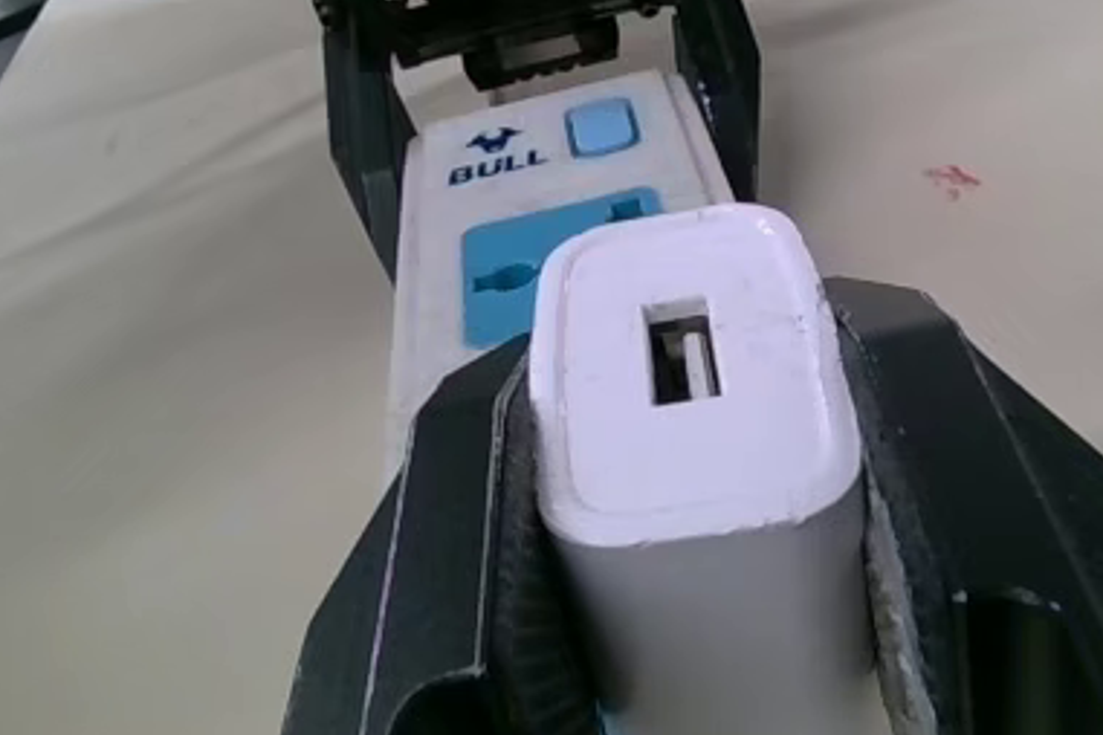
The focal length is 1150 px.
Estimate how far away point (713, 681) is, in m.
0.079
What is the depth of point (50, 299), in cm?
27.2
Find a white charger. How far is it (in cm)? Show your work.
Location: (704, 504)
Edges: (572, 574), (863, 525)
Apparent size = √((863 − 572)² + (574 − 525)²) = 295 px
Real size ≈ 1.9 cm
Distance = focal length × real size ÷ apparent size = 1150 × 1.9 ÷ 295 = 7.4 cm
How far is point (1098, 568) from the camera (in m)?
0.062
